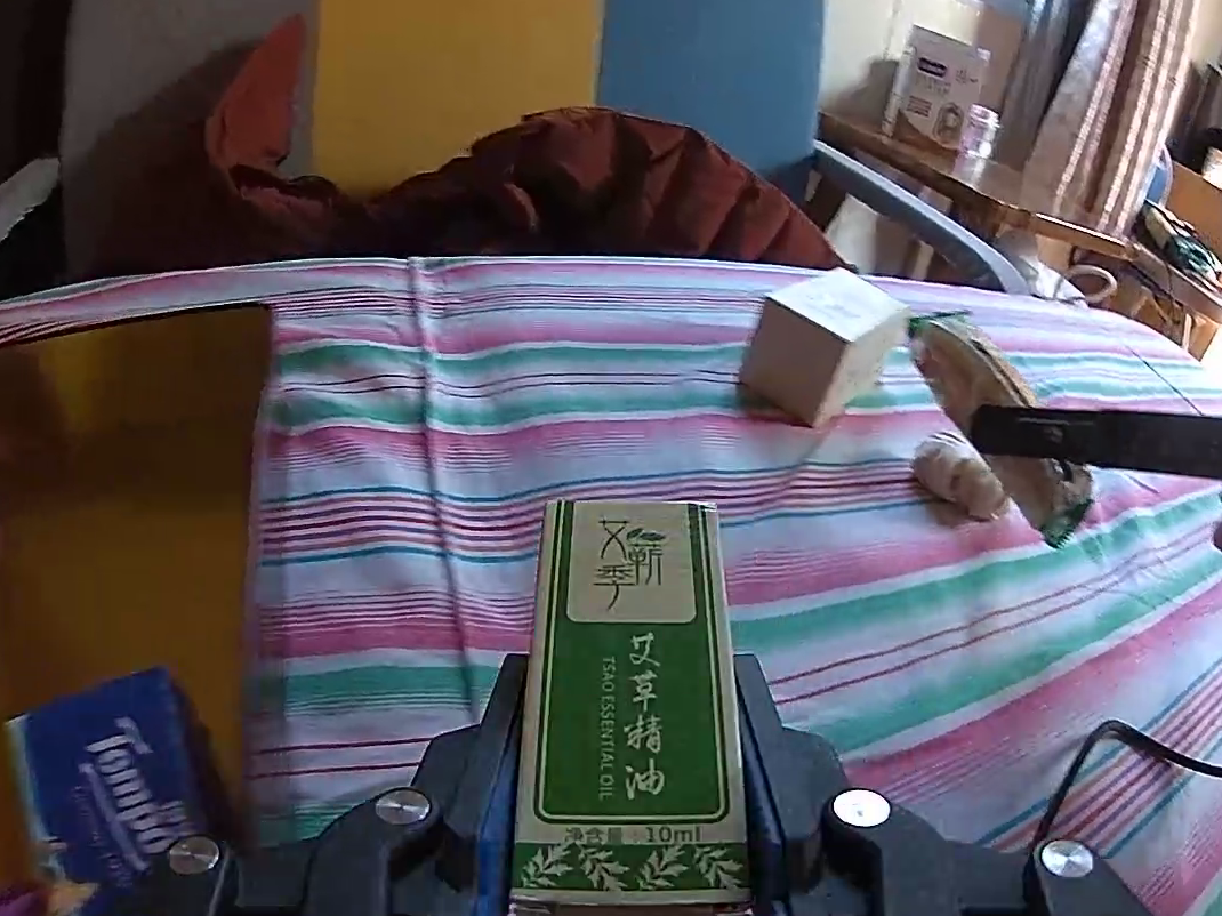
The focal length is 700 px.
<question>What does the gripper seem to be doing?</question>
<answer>It seems to be picking up or moving a small green box held between its jaws.</answer>
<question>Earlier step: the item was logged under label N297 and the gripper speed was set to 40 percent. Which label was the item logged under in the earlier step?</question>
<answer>N297</answer>
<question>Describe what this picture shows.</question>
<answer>A gripper holds a green and beige essential-oil box above a table with a striped cloth, with a pale cube-shaped box, a wrapped item and a blue Tempo packet nearby, and reddish-brown fabric behind.</answer>
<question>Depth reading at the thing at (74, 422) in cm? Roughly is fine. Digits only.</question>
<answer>24</answer>
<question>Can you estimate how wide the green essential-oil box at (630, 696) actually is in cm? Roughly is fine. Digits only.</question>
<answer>3</answer>
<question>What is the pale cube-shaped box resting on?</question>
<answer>It is resting on a striped cloth covering the table.</answer>
